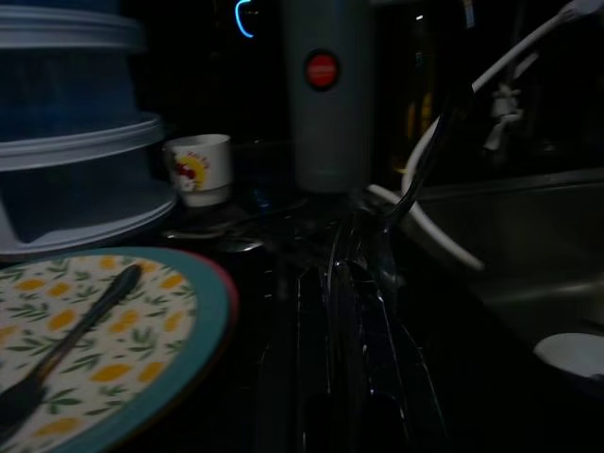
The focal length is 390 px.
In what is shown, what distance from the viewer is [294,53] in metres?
0.448

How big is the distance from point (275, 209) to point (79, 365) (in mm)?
281

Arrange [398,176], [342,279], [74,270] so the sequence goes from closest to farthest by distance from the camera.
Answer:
1. [342,279]
2. [74,270]
3. [398,176]

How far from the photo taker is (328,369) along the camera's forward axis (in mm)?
68

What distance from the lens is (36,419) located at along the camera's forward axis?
7.03 inches

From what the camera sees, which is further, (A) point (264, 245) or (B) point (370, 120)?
(B) point (370, 120)

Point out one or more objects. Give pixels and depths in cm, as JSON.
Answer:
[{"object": "dark utensil", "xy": [118, 287], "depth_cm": 27.4}]

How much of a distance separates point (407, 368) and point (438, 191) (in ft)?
1.753

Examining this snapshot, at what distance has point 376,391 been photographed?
0.210 ft

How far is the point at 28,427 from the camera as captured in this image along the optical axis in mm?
175

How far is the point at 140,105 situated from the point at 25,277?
29.7cm

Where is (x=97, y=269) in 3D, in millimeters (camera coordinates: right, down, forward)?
(-163, 35, 302)

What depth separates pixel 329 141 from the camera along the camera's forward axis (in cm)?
47.8

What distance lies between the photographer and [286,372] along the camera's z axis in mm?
68

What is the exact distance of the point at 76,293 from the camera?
0.276m

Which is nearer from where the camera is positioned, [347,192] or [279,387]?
[279,387]

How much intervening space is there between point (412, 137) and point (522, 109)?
0.565 ft

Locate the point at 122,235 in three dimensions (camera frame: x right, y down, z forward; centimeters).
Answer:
(-18.7, 1.0, 39.2)
